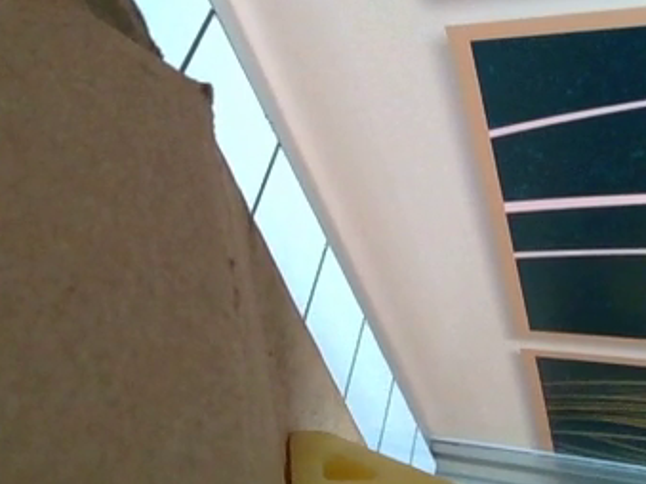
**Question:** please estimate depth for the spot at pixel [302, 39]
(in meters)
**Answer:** 0.425 meters from the camera.

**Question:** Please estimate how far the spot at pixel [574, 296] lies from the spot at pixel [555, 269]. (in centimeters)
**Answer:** Approximately 3.8 centimeters.

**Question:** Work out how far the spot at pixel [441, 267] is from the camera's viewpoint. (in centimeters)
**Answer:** It's 58.7 centimeters away.

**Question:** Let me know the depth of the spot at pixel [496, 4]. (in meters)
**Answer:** I'd estimate 0.382 meters.

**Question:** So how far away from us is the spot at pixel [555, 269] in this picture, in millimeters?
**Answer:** It's 558 millimeters away.

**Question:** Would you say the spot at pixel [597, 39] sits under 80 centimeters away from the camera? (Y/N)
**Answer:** Y

